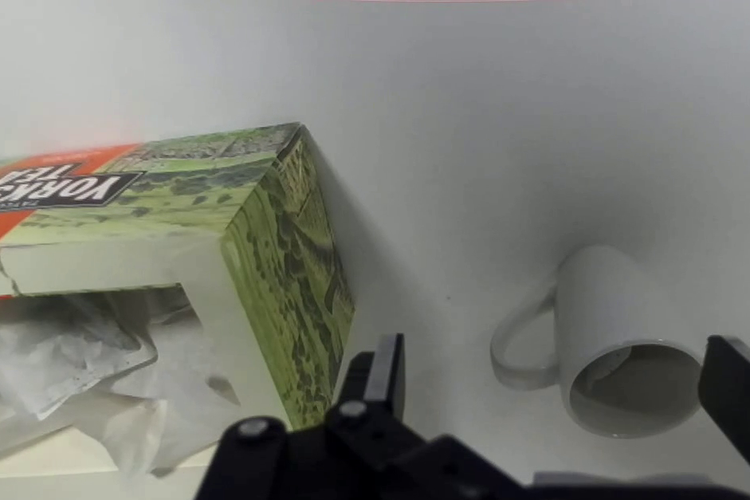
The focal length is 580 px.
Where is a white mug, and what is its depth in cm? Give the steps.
Location: (626, 364)
Endpoints: (538, 291), (670, 427)
Size in pixels = √((670 - 538)² + (427 - 291)²) = 190 px
Real size ≈ 10.6 cm
Distance from the camera = focal length × real size / size in pixels = 580 × 10.6 / 190 = 32.4 cm
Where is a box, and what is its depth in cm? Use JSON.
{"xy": [190, 212], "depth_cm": 22.7}
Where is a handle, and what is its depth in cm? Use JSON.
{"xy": [524, 377], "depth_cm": 28.9}
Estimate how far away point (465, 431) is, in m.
0.456
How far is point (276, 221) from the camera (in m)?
0.255
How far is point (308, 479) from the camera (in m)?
0.110
